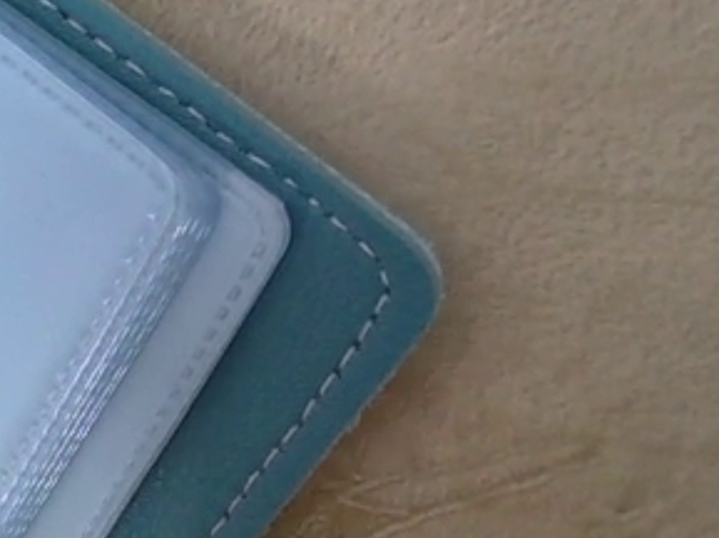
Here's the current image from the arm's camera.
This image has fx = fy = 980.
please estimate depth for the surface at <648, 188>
7 centimeters
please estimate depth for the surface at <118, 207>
7 centimeters
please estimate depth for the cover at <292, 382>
8 centimeters
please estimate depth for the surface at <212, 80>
8 centimeters
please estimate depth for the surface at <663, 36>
7 centimeters
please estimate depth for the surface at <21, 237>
8 centimeters
